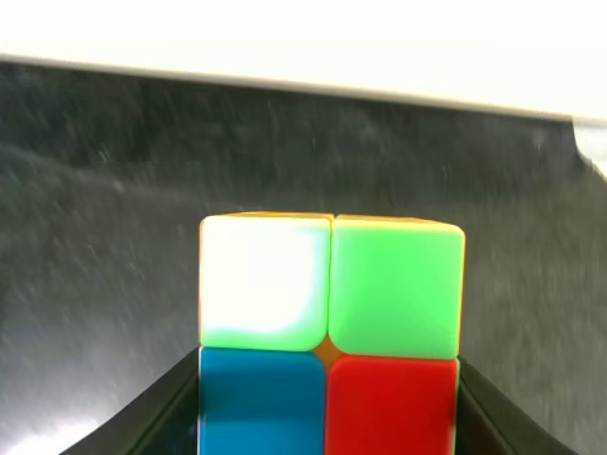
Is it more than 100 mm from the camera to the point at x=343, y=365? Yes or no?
No
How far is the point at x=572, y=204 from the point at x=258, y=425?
The estimated distance from the point at x=258, y=425 to the point at x=572, y=204 is 289 mm.
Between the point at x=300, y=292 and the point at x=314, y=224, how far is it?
Measured point to point, the point at x=314, y=224 and the point at x=300, y=292 are 13 mm apart.
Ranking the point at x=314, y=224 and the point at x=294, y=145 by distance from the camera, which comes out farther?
Of the pair the point at x=314, y=224 and the point at x=294, y=145, the one farther out is the point at x=294, y=145.
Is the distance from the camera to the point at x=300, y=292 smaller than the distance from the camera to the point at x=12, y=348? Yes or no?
Yes
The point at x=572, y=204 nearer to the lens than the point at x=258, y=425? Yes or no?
No
